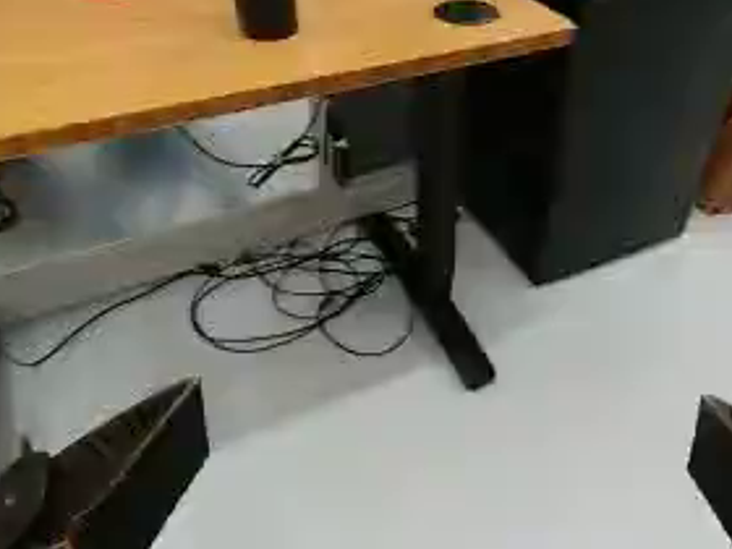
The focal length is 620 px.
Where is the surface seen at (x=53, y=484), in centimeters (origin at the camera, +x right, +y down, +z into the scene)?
(-6.5, 4.5, 14.2)

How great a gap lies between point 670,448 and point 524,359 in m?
0.305

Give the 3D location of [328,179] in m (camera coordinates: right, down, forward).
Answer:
(-0.086, -0.223, 1.478)

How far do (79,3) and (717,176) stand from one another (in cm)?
140.1

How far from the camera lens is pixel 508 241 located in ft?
4.610

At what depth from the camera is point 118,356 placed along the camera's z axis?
1.259 metres

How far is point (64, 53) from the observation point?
2.321 ft

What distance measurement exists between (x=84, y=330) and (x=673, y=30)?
1.255 m

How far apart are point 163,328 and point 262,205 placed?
0.339 m

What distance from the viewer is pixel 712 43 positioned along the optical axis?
1.096 meters

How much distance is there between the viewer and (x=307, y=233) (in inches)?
59.84

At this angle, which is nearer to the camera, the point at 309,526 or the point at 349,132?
the point at 309,526

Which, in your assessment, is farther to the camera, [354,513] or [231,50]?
[354,513]

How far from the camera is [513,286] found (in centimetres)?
135.4

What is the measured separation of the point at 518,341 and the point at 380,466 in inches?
15.21

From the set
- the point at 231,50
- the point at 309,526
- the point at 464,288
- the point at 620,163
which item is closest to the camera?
the point at 231,50

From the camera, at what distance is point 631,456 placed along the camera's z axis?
3.347 ft

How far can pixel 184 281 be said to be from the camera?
56.02 inches

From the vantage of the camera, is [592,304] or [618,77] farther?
[592,304]

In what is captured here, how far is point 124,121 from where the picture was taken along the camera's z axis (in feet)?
1.998

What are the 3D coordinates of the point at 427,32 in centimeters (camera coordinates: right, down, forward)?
(7.3, -28.8, 73.4)

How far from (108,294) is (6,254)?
196 millimetres

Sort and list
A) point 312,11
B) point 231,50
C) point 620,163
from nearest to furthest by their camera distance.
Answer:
point 231,50, point 312,11, point 620,163
